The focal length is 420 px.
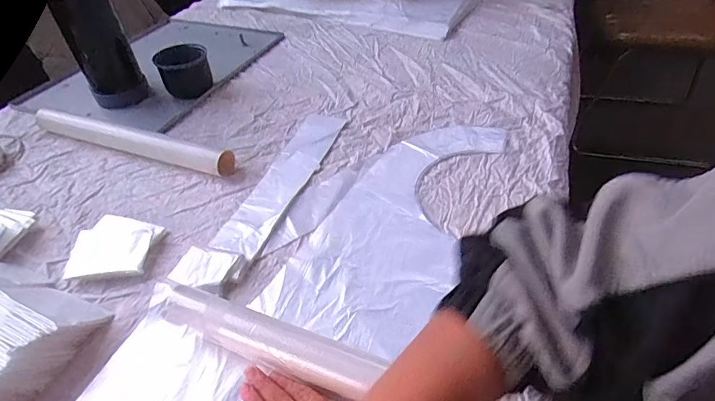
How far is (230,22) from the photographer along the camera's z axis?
101.7 centimetres

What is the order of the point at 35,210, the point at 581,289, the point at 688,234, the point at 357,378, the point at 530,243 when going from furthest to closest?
the point at 35,210 > the point at 357,378 > the point at 530,243 > the point at 581,289 > the point at 688,234

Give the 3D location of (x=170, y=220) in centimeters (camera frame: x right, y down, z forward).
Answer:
(-23.9, 2.5, 54.1)

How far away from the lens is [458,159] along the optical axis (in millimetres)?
598

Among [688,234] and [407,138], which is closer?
[688,234]

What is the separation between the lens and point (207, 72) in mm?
759

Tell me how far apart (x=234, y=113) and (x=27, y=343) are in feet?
1.491

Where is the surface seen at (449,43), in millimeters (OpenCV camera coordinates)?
(191, -326, 875)

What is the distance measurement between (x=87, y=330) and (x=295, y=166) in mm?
316

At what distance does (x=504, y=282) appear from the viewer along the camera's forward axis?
10.28 inches

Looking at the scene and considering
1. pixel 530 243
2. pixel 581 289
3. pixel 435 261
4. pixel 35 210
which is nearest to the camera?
pixel 581 289

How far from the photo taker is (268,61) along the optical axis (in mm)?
862

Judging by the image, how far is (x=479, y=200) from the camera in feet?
1.756

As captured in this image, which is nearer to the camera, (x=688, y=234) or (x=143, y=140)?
(x=688, y=234)

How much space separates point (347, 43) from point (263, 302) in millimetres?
646

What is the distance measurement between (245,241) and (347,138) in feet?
0.781

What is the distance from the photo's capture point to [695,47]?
1339 mm

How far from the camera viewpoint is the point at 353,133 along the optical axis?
65.8cm

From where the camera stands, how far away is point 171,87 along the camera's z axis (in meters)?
0.762

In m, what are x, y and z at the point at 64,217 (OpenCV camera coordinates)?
(-0.383, 0.022, 0.552)

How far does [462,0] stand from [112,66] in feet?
2.504

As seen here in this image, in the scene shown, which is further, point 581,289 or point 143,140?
point 143,140

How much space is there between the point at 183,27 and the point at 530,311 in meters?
1.050
